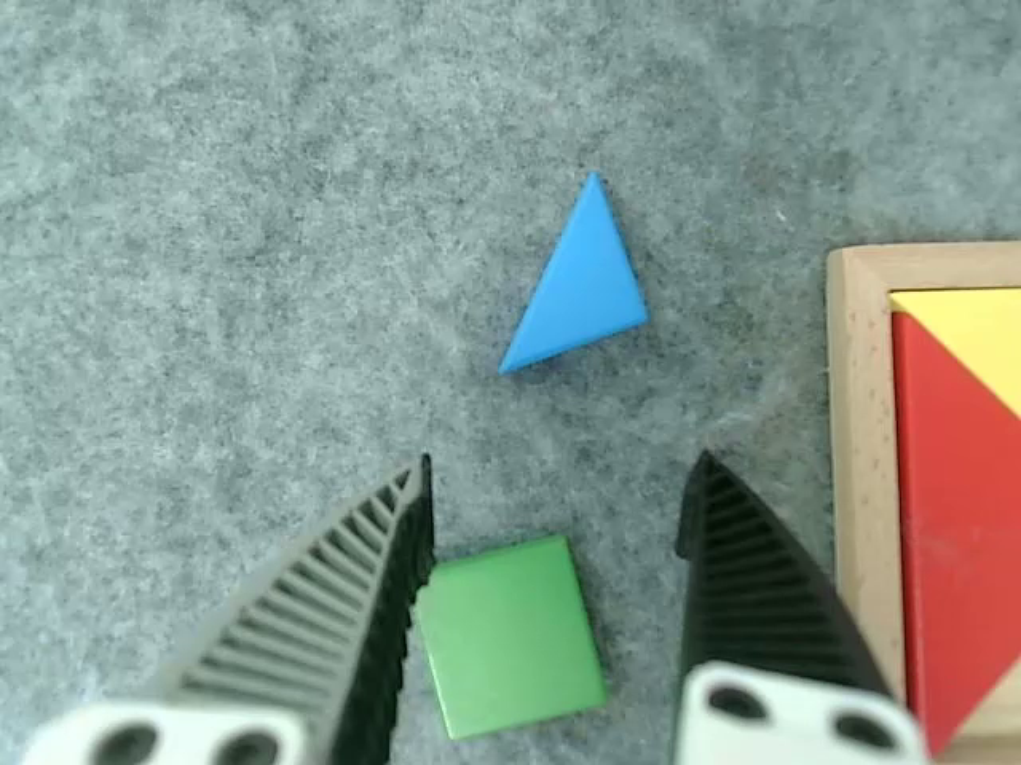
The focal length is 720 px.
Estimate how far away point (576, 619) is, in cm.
15.3
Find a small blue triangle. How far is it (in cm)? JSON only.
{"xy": [579, 287], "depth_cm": 15.2}
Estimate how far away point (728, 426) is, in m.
0.160
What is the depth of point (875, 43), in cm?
16.3
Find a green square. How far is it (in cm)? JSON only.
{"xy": [506, 638], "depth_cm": 15.3}
